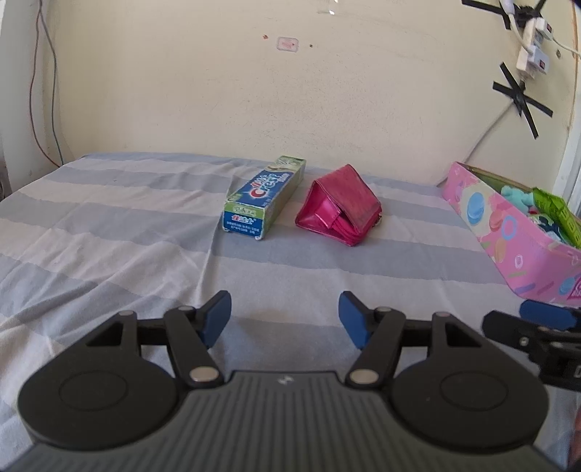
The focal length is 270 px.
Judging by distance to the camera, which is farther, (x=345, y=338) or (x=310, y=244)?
(x=310, y=244)

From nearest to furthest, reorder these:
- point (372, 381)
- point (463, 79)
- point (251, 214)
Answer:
point (372, 381), point (251, 214), point (463, 79)

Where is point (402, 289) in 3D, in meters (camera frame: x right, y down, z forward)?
(0.089, 0.042, 0.190)

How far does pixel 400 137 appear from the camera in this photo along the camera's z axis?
40.9cm

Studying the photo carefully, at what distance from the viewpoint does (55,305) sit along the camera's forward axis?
130 mm

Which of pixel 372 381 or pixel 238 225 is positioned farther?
pixel 238 225

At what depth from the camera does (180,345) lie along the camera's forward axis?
7.3 cm

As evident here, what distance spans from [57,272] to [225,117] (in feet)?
1.132

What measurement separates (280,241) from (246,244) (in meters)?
0.029

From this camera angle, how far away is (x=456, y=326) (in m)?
0.077

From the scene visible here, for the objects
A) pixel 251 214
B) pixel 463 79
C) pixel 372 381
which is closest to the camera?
pixel 372 381

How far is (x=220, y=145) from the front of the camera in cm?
43.5

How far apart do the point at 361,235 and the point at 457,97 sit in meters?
0.360

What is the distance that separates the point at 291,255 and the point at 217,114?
0.309 meters

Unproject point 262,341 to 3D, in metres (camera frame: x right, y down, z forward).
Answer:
(-0.012, 0.059, 0.143)

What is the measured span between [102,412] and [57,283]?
0.166m

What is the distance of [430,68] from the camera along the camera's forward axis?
0.340 meters

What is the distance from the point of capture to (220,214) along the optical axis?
25.2 centimetres

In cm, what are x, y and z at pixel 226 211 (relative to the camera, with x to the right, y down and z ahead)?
(-4.7, -1.9, 22.1)

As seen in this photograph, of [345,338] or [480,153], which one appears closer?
[345,338]

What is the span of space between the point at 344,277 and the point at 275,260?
54 mm

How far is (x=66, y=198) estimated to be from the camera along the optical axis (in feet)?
0.840

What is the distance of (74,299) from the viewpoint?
0.140 m
